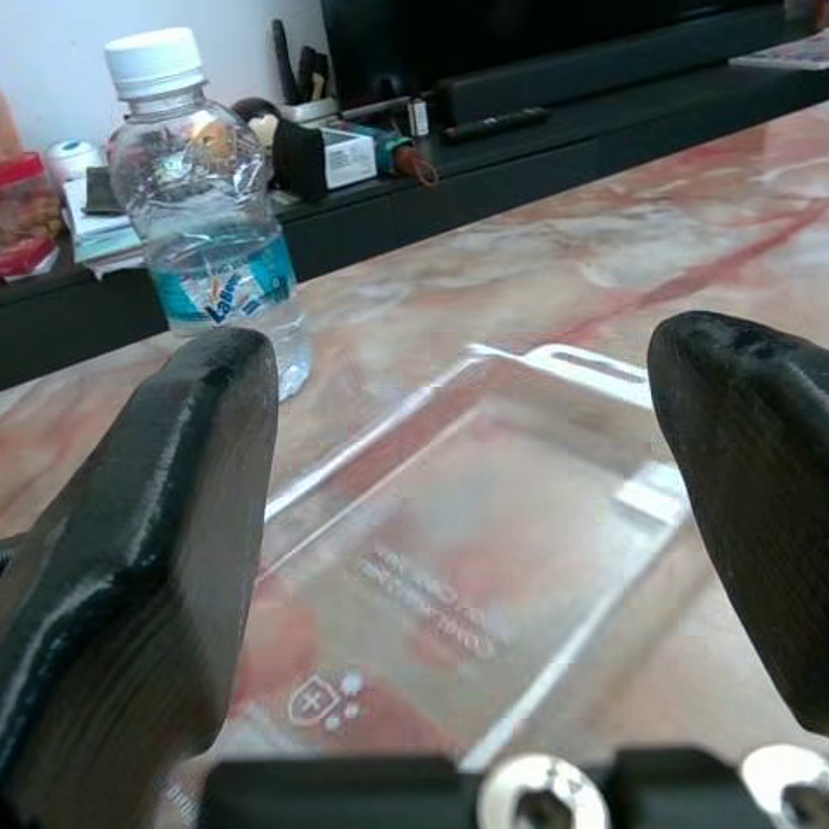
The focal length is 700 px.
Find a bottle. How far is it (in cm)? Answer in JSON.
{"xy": [189, 164], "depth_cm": 23.0}
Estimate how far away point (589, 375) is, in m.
0.259
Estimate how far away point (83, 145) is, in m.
1.134
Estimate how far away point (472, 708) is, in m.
0.158
